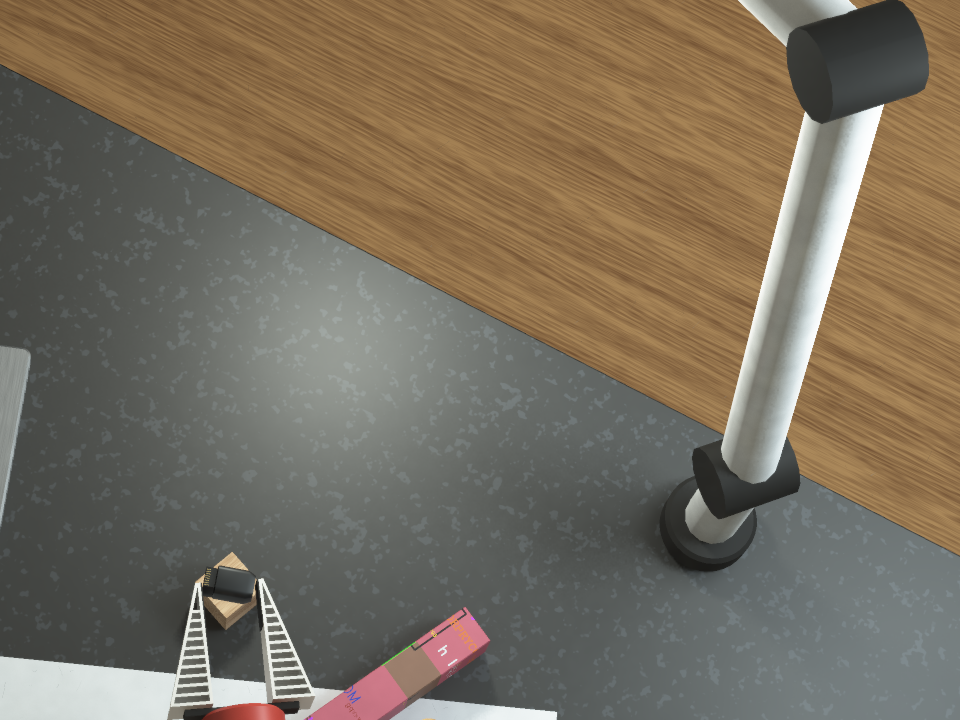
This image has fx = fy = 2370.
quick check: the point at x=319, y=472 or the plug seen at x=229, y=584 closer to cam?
The plug seen at x=229, y=584, I think.
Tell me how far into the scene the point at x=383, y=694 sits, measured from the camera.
Maybe 2.11 m.
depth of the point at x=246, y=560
Maybe 2.19 m.
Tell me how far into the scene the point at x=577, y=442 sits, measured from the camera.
Roughly 2.26 m from the viewpoint.
